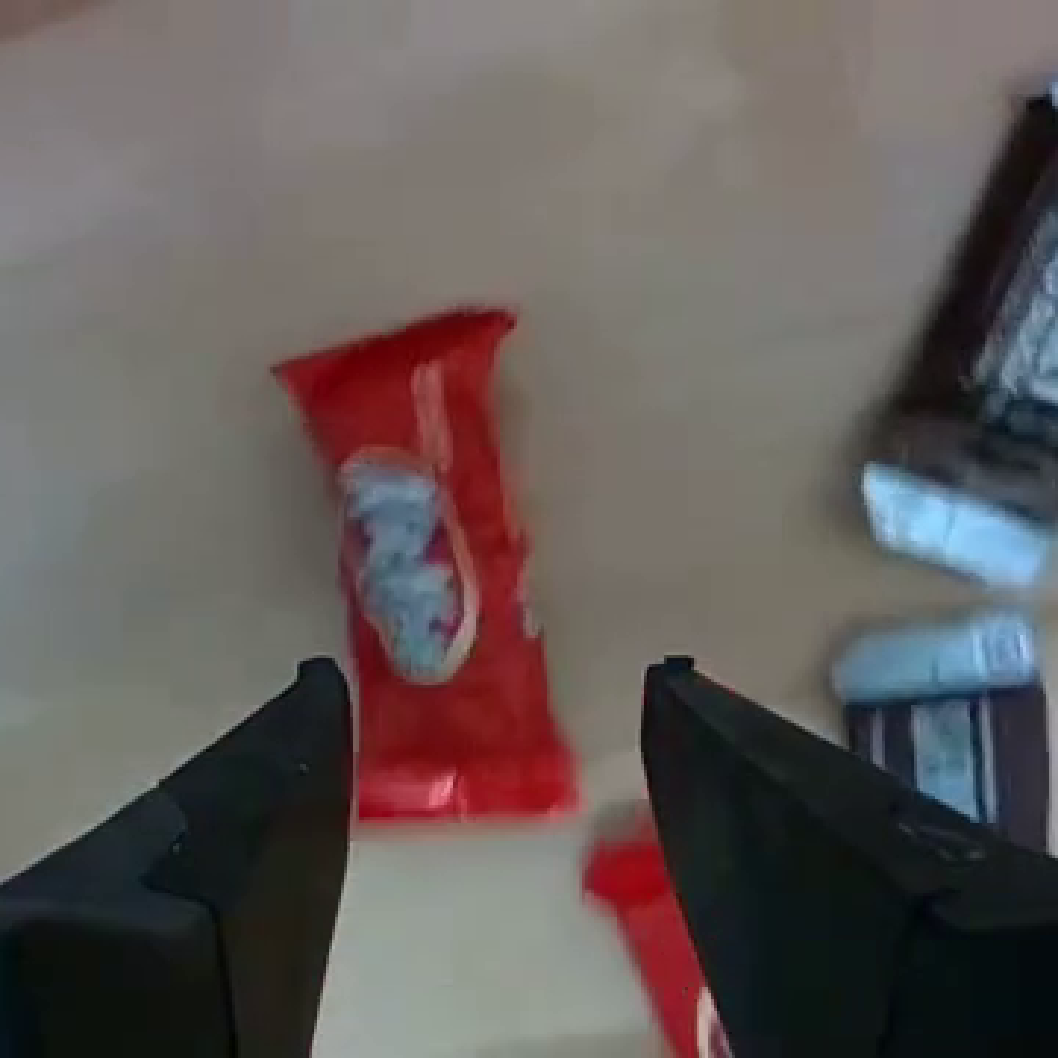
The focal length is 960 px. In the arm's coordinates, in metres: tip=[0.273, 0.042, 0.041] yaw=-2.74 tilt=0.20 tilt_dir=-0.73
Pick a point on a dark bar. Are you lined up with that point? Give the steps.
Dark bar: at (1050, 304)
Going straight down, the gripper lands at: (502, 616)
Offset right in the picture ≈ 0.079 m
Offset up in the picture ≈ 0.048 m
Picture right, in the arm's axes = (cos(yaw), sin(yaw)) = (cos(-2.74), sin(-2.74)) = (-0.920, -0.391)
Picture up, in the arm's axes = (-sin(yaw), cos(yaw)) = (0.391, -0.920)
Move = offset right × picture right + offset up × picture up = 0.079 × (-0.920, -0.391) + 0.048 × (0.391, -0.920) = (-0.054, -0.075) m
Goal = tip + move = (0.273, 0.042) + (-0.054, -0.075) = (0.219, -0.033) m
Distance to move = √((-0.054)² + (-0.075)²) = 0.092 m
Lined up (within 0.02 m)? 0.092 ≥ 0.02, so no
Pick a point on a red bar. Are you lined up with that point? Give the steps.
Red bar: at (421, 559)
Going straight down, the gripper lands at: (502, 616)
Offset right in the picture ≈ -0.012 m
Offset up in the picture ≈ 0.010 m
Picture right, in the arm's axes = (cos(yaw), sin(yaw)) = (cos(-2.74), sin(-2.74)) = (-0.920, -0.391)
Picture up, in the arm's axes = (-sin(yaw), cos(yaw)) = (0.391, -0.920)
Move = offset right × picture right + offset up × picture up = -0.012 × (-0.920, -0.391) + 0.010 × (0.391, -0.920) = (0.015, -0.005) m
Goal = tip + move = (0.273, 0.042) + (0.015, -0.005) = (0.288, 0.037) m
Distance to move = √(0.015² + (-0.005)²) = 0.016 m
Lined up (within 0.02 m)? 0.016 < 0.02, so yes
